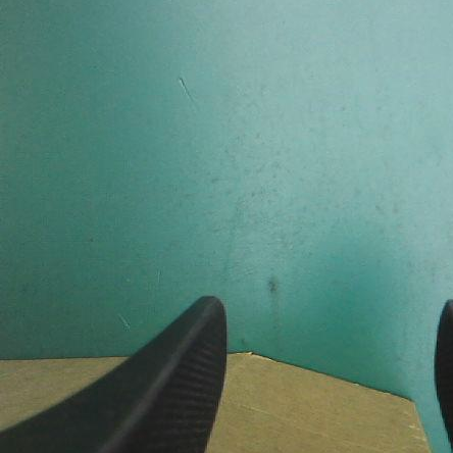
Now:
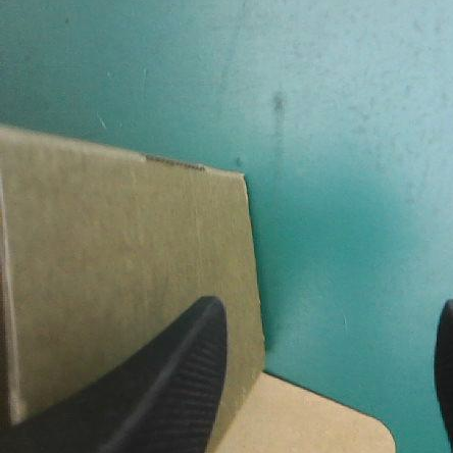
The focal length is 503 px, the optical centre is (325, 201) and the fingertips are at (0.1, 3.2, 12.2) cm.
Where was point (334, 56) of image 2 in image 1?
[314, 242]
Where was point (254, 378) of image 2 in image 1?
out of view
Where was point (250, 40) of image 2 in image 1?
[244, 236]
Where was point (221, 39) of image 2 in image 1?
[221, 239]
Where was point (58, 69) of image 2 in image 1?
[86, 281]
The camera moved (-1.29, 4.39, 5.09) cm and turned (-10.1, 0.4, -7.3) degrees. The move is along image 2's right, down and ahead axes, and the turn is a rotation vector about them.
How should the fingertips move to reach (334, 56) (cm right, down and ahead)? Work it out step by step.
Same point in image 1: (314, 242)
Lens distortion: small
With the camera's turn undone = (314, 242) rotated by (10.1, -0.4, 7.3) degrees = (311, 151)
Shift in y = 151 - 56 = 95 px
Pixels from centre = 151 - 201 = -50 px
Depth = (focal length * move down - pixels from centre * move ahead) / shift = (503 * 4.39 - (-50) * 5.09) / 95 = (2208.17 - (-254.5)) / 95 = 2462.67 / 95 = 25.9 cm
Right of the camera = (x - centre x) * depth / focal length = (334 - 325) * 25.9 / 503 = 0.5 cm
Down from the camera = (y - centre y) * depth / focal length = (56 - 201) * 25.9 / 503 = -7.5 cm
From the fingertips = (right, down, depth) - fingertips = (0.5, -7.5, 25.9) - (0.1, 3.2, 12.2) = (0.4, -10.7, 13.7) cm
Would the fingertips close on that exact spot? no
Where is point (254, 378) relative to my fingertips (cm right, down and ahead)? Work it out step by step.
Same point in image 1: out of view, so can't triangulate
Depth ≈ 26.8 cm
Right of the camera ≈ -3.7 cm
Down from the camera ≈ 9.3 cm
From the fingertips = (right, down, depth) - fingertips = (-3.7, 9.3, 26.8) - (0.1, 3.2, 12.2) = (-3.8, 6.1, 14.6) cm
Would the fingertips close on that exact spot? no
